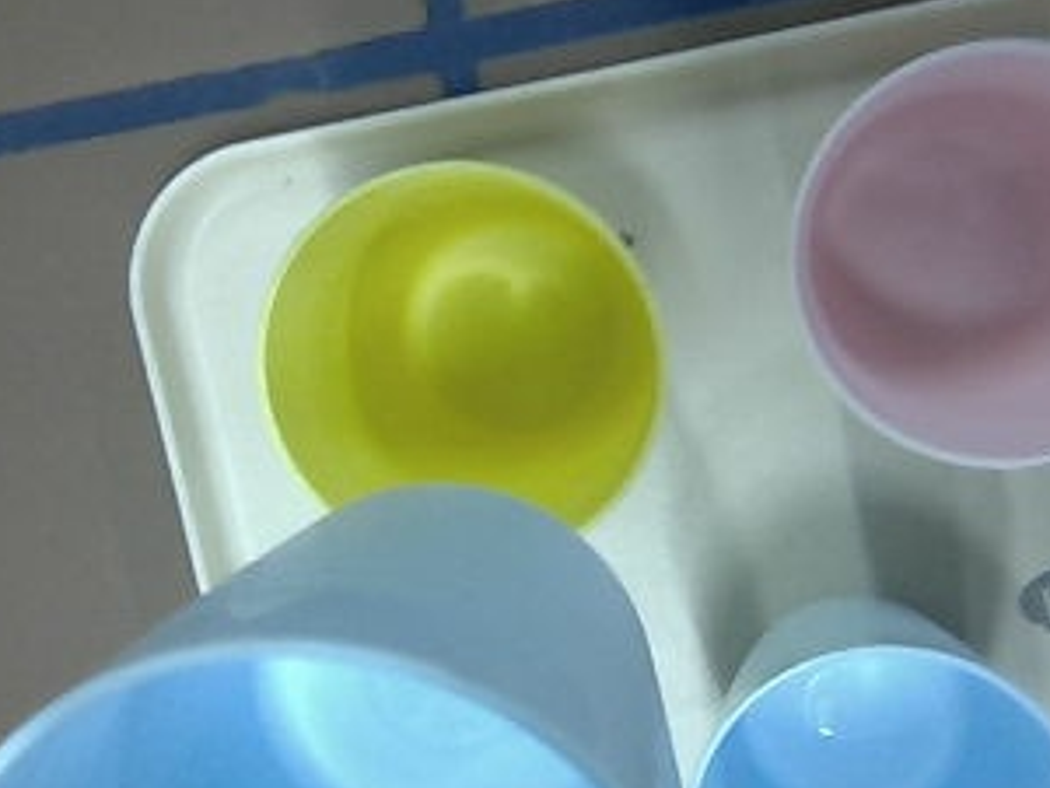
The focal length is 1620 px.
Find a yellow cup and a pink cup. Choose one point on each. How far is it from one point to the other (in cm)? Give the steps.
Yellow cup: at (463, 327), depth ≈ 34.7 cm
Pink cup: at (1006, 222), depth ≈ 33.9 cm
Difference in the image plane ≈ 11.6 cm
Depth difference = 34.7 − 33.9 = 0.8 cm
Straight-line distance = √(difference in the image plane² + depth difference²) = √(11.6² + 0.8²) = 11.6 cm
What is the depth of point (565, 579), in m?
0.200
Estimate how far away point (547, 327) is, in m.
0.346
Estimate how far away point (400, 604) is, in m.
0.161
